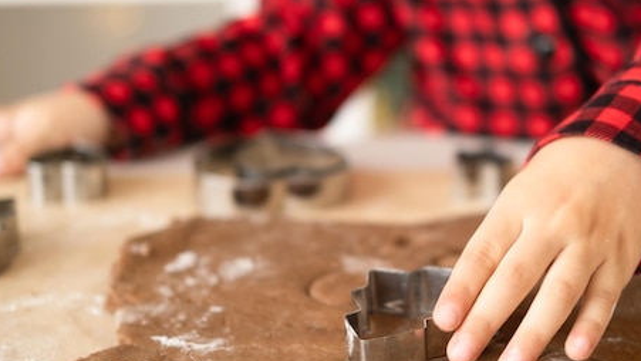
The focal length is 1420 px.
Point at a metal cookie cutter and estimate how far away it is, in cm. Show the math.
Location: (269, 175)
Edges: (198, 176), (347, 172)
Apparent span = sqrt((347 - 198)^2 + (176 - 172)^2) = 149 px
Physical span: about 8.5 cm
Depth = focal length * physical span / apparent span = 1420 * 8.5 / 149 = 81.0 cm
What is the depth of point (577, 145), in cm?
61.4
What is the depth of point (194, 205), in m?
0.810
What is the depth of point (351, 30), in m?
1.033
